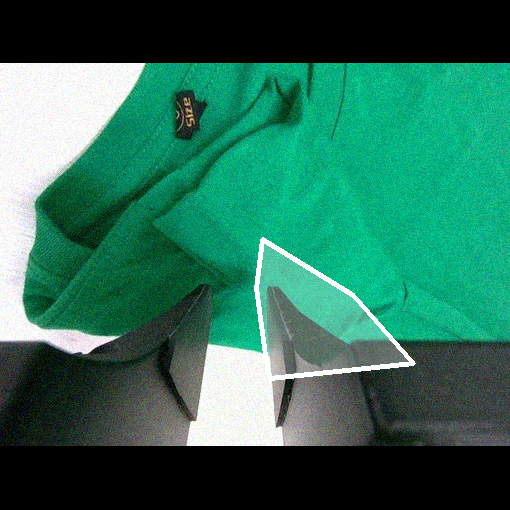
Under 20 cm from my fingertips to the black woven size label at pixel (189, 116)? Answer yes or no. Yes
